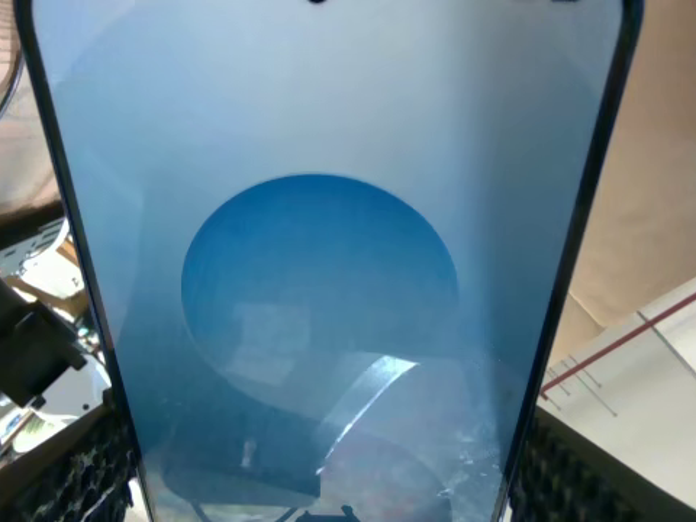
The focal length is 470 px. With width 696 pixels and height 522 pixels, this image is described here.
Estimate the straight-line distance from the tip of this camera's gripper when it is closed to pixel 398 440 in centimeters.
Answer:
1.7

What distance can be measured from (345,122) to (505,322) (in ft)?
0.14

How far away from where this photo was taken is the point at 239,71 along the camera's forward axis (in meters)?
0.07

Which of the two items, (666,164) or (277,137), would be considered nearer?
(277,137)

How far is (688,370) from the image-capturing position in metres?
2.45

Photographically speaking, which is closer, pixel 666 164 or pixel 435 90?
pixel 435 90

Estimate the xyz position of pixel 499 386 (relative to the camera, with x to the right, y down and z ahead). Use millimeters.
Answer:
(26, 22, 84)

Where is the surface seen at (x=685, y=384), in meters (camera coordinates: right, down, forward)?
(1.688, 0.623, 2.432)

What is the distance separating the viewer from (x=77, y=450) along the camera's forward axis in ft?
0.23

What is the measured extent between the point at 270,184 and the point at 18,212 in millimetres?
549

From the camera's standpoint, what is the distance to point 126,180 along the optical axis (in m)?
0.07

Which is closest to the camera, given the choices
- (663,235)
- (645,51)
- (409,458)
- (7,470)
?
(7,470)

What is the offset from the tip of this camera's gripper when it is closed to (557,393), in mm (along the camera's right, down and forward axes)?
(1326, 806, 2941)

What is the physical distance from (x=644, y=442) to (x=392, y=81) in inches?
116.36

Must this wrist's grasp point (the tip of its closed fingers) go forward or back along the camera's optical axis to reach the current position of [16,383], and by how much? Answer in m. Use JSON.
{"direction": "forward", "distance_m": 0.307}

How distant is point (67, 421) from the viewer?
0.42 m

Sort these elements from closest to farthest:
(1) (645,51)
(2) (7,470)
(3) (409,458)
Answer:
(2) (7,470), (3) (409,458), (1) (645,51)

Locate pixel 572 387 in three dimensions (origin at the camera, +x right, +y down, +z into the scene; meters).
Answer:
(1.382, 0.786, 2.975)

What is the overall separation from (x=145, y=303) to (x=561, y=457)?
0.237ft

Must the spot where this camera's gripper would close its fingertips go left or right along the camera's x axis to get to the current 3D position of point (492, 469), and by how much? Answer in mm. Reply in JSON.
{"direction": "right", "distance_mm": 33}

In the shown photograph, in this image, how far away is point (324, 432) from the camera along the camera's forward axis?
87 millimetres

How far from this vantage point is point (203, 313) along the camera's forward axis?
0.08m

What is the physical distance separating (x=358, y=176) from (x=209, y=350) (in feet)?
0.13

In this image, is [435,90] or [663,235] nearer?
[435,90]

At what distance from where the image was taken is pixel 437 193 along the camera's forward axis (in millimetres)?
73

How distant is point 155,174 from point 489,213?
0.170 ft

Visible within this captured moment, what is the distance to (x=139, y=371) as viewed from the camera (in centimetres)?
8.2
